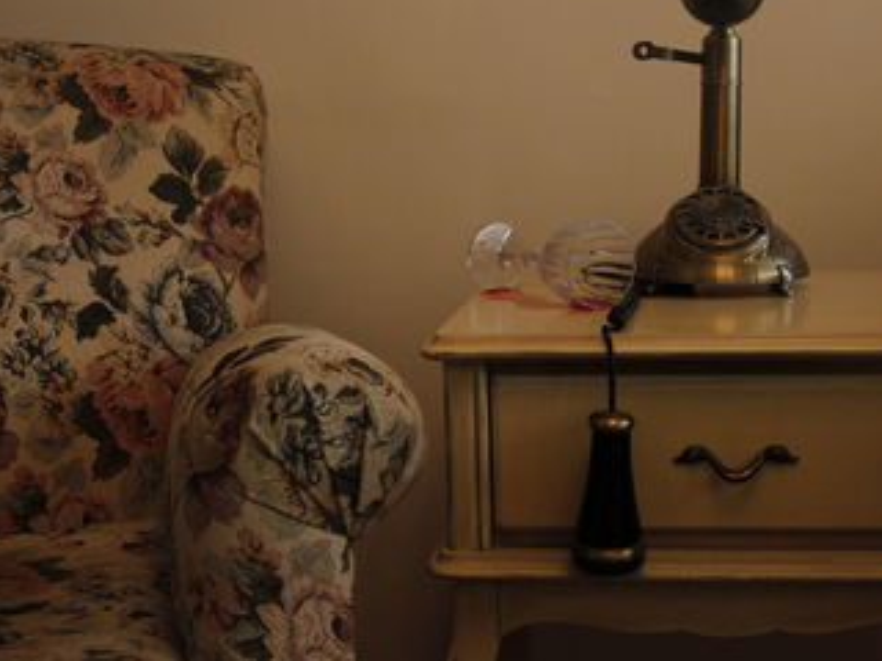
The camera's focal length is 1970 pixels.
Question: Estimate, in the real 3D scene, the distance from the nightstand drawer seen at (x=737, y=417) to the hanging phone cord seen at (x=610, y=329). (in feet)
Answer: 0.4

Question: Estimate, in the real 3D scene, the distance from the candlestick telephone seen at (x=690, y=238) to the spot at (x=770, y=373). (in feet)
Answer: 0.7

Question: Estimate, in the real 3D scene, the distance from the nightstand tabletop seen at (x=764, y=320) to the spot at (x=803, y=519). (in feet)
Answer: 0.6

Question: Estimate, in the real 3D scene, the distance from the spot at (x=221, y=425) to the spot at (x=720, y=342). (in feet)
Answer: 1.4

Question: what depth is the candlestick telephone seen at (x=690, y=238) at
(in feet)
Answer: 6.0

